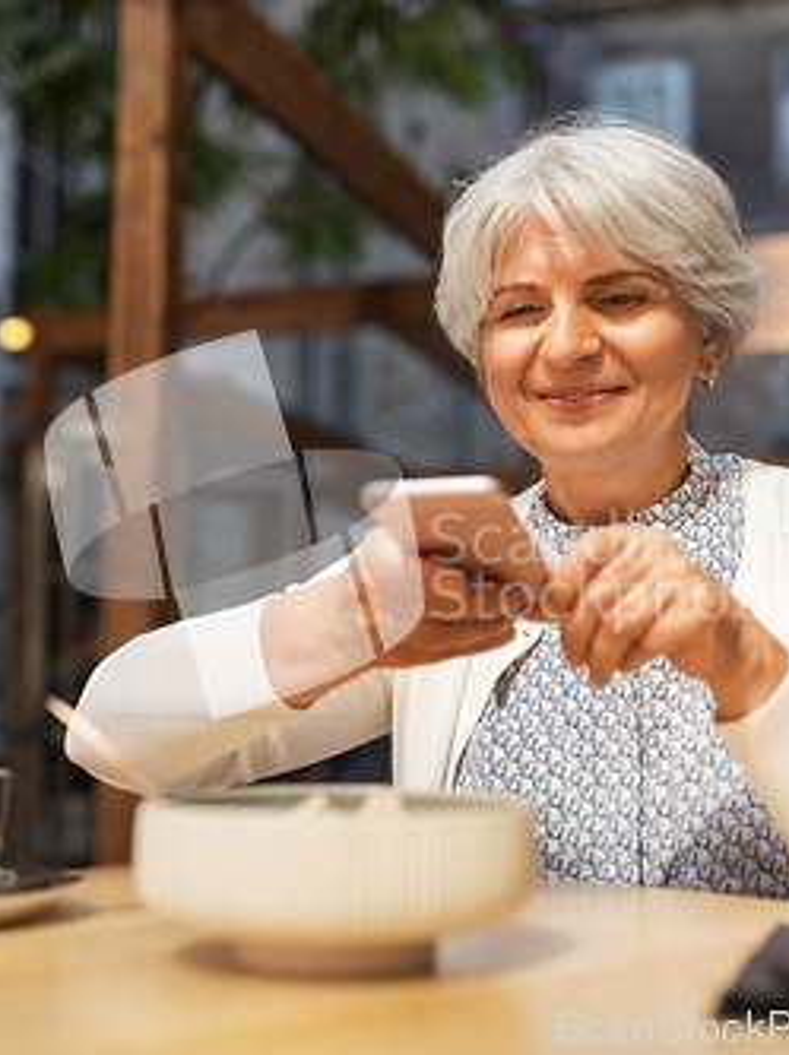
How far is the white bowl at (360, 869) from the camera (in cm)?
51.9
